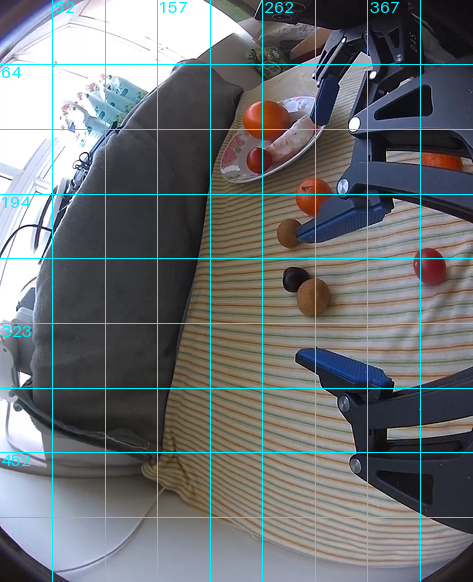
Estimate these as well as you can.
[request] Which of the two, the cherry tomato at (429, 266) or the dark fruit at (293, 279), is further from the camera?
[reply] the dark fruit
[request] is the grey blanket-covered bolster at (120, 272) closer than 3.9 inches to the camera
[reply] no
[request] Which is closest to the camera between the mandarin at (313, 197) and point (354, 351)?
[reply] point (354, 351)
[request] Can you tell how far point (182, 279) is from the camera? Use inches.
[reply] 11.5 inches
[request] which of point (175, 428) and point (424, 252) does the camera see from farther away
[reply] point (175, 428)
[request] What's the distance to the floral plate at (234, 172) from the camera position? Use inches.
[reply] 10.9 inches
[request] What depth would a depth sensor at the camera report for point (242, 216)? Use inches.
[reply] 10.8 inches
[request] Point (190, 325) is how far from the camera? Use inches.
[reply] 10.5 inches
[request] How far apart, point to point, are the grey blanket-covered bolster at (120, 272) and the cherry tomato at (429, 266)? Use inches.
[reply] 11.1 inches
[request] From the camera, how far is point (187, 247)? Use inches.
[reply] 11.8 inches
